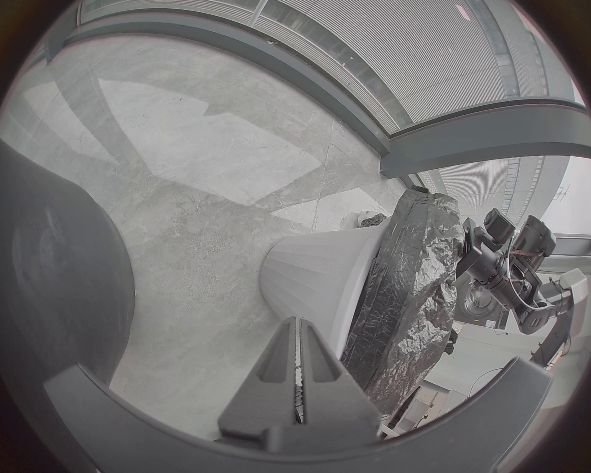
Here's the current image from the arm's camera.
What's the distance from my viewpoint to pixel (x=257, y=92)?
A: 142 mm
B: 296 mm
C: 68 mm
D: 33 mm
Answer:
B
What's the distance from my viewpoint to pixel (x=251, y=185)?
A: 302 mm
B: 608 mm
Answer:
A
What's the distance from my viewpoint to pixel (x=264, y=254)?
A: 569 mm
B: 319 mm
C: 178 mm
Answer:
B
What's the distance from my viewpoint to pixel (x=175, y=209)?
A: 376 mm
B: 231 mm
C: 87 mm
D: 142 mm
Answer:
B
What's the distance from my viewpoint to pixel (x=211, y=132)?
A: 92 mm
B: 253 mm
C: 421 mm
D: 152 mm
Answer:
B
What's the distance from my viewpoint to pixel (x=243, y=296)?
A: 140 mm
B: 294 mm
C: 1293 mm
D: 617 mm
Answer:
B
